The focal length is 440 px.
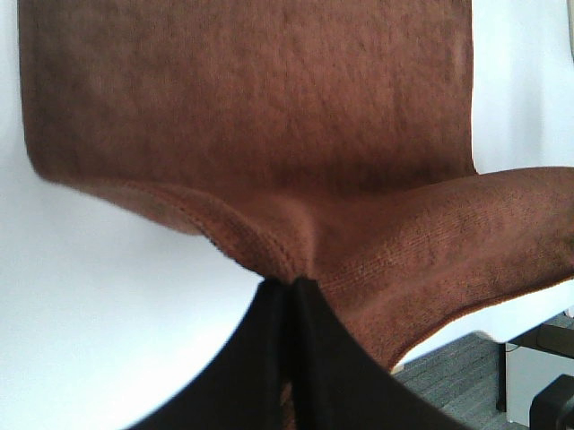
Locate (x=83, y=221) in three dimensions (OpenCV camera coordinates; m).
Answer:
(-0.085, 0.011, 0.188)

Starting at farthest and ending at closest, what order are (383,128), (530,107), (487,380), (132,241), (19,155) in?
(487,380), (530,107), (383,128), (132,241), (19,155)

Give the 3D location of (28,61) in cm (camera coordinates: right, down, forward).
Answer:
(-10.0, -5.2, 17.4)

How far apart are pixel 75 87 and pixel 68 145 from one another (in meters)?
0.024

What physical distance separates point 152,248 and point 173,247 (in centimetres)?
1.1

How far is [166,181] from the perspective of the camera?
0.209 metres

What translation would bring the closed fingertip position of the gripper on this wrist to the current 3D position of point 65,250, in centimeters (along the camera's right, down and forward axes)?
(-9.0, -0.9, 6.3)

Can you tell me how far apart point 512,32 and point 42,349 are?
445mm

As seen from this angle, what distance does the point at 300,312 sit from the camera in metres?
0.098

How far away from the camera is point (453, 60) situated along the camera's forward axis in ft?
1.165

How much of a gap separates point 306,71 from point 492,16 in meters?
0.233

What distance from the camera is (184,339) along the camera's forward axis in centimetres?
21.7

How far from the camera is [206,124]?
22.1cm

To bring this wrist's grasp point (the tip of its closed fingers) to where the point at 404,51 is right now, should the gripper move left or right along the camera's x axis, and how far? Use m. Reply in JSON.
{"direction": "right", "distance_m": 0.084}

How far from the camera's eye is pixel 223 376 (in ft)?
0.242

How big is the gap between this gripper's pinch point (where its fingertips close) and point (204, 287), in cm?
11.2

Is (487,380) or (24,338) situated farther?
(487,380)

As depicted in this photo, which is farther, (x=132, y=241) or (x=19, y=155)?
(x=132, y=241)

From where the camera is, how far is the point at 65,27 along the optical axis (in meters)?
0.181

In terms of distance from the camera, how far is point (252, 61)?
0.779 feet

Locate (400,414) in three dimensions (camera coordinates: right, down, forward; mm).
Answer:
(16, 31, 62)

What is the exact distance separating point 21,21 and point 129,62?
4.2 centimetres

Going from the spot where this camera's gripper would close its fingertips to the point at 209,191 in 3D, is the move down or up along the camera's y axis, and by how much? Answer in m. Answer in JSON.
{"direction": "up", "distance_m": 0.034}

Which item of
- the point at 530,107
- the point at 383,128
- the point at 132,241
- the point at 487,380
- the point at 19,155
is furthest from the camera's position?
the point at 487,380

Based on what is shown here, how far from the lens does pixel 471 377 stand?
75.81 inches

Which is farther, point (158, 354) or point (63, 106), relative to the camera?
point (158, 354)

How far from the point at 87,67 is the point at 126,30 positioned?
0.98 inches
